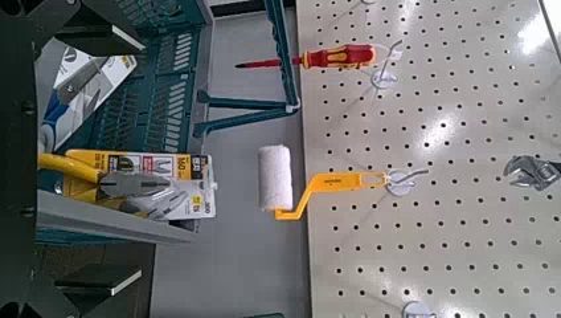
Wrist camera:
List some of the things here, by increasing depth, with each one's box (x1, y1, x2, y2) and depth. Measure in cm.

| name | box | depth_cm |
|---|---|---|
| yellow pliers | [38, 154, 171, 201] | 27.1 |
| yellow paint roller | [258, 146, 389, 220] | 34.6 |
| green plastic basket | [36, 0, 204, 244] | 35.5 |
| red screwdriver | [236, 44, 376, 69] | 39.2 |
| pegboard hook | [386, 170, 429, 196] | 41.2 |
| white pegboard | [296, 0, 561, 318] | 44.0 |
| pegboard hook | [370, 40, 402, 89] | 46.7 |

